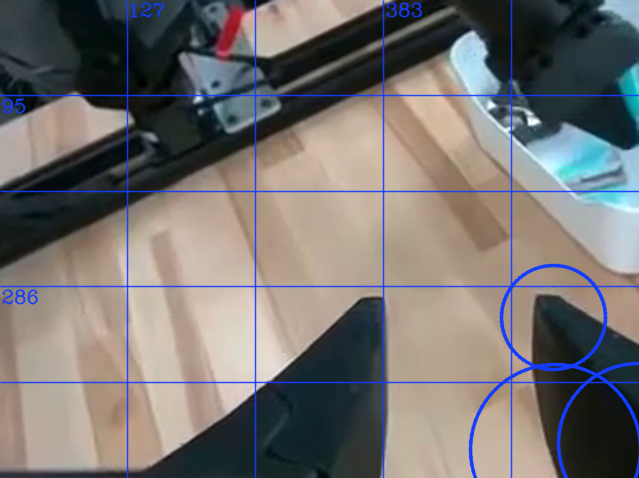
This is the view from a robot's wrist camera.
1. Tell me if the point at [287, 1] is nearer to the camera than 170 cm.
Yes.
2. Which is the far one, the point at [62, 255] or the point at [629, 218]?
The point at [62, 255].
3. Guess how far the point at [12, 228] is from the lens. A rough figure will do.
Approx. 56 cm.
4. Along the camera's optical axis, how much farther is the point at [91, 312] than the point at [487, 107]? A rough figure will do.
Approx. 7 cm.
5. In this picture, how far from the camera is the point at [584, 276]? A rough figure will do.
Approx. 42 cm.
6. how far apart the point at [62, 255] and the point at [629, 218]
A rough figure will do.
Approx. 44 cm.
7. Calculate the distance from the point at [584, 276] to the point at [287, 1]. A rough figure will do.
Approx. 43 cm.
